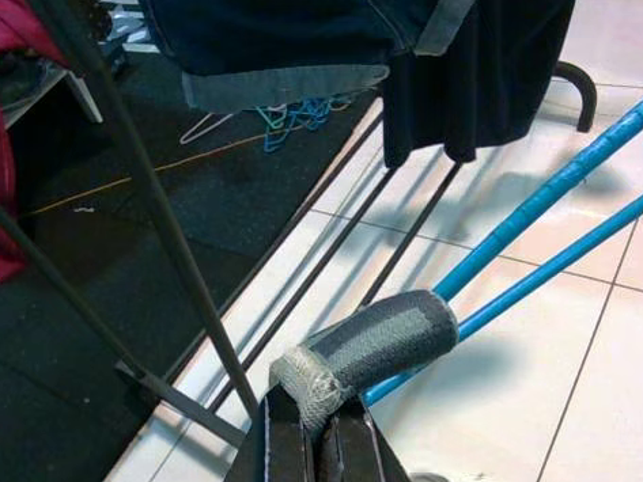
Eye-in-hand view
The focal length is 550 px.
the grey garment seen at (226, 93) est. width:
31 millimeters
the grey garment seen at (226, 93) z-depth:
532 millimeters
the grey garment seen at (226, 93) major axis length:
195 millimeters
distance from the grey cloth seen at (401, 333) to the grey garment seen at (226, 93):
501 millimeters
